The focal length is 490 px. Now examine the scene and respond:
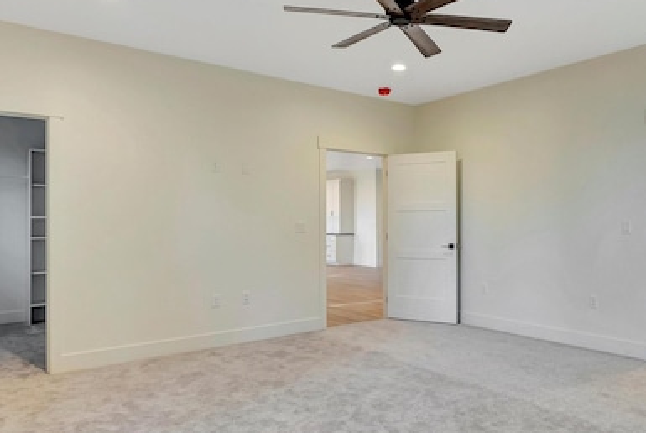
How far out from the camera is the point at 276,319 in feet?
17.1

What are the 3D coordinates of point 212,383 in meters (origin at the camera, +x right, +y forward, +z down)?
(-0.79, 3.77, 1.23)

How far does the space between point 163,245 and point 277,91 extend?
1924mm

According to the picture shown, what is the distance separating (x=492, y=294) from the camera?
5219 millimetres

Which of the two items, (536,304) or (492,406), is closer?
(492,406)

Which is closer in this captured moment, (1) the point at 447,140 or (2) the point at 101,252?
(2) the point at 101,252

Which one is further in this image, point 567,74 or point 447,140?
point 447,140

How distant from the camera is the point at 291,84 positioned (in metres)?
5.34

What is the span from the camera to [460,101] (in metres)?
5.65

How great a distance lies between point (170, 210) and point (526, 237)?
137 inches

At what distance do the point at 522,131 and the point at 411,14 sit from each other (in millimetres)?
2794

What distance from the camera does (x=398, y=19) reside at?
2.67 metres

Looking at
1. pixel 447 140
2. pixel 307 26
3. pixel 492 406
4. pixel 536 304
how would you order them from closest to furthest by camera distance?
pixel 492 406
pixel 307 26
pixel 536 304
pixel 447 140

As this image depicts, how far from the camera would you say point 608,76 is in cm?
409

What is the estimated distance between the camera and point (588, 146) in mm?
4255

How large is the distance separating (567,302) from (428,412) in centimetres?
227

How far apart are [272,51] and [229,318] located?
8.31 ft

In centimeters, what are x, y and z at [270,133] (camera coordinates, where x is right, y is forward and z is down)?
(-50, 522, -85)

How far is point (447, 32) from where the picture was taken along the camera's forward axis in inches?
149

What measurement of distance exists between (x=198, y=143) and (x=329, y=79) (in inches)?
58.6

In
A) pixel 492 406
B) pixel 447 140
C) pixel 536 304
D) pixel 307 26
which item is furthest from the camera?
pixel 447 140

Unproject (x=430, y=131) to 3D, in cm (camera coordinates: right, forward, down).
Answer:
(138, 607, -107)

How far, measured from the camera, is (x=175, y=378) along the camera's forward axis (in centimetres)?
394
